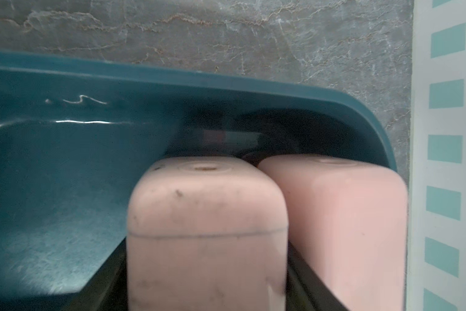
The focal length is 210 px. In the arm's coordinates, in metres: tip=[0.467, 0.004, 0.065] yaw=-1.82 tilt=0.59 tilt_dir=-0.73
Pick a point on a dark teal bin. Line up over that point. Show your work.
Dark teal bin: pixel (40, 135)
Spot straight below the gripper: (183, 212)
Error right in the image ≈ -0.085 m
Error up in the image ≈ 0.049 m
Image right, in the arm's axes = (cos(yaw), sin(yaw)) = (cos(-1.82), sin(-1.82)) = (-0.247, -0.969)
Image up, in the arm's axes = (-sin(yaw), cos(yaw)) = (0.969, -0.247)
Move = error right × image right + error up × image up = -0.085 × (-0.247, -0.969) + 0.049 × (0.969, -0.247) = (0.068, 0.070) m
Target = tip + move = (0.467, 0.004) + (0.068, 0.070) = (0.535, 0.074) m
Distance to move = √(0.068² + 0.070²) = 0.098 m
Lined up to begin with (within 0.02 m)? 0.098 ≥ 0.02, so no
